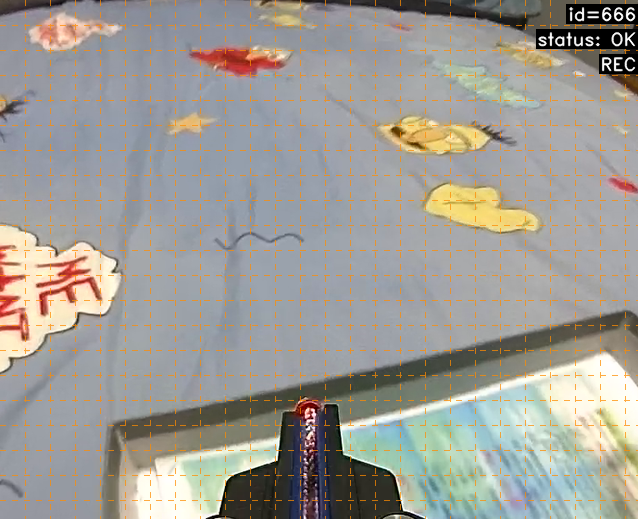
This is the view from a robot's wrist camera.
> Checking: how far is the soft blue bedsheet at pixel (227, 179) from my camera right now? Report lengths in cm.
40 centimeters.
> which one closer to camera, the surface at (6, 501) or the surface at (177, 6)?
The surface at (6, 501).
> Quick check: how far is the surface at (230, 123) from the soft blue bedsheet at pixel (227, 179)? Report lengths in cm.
11 centimeters.
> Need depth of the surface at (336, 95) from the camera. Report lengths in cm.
57 centimeters.
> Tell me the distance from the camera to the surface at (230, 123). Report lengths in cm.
48 centimeters.
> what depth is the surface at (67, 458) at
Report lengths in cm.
20 centimeters.
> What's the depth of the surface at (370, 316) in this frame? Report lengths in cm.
30 centimeters.
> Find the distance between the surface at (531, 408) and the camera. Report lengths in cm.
26 centimeters.
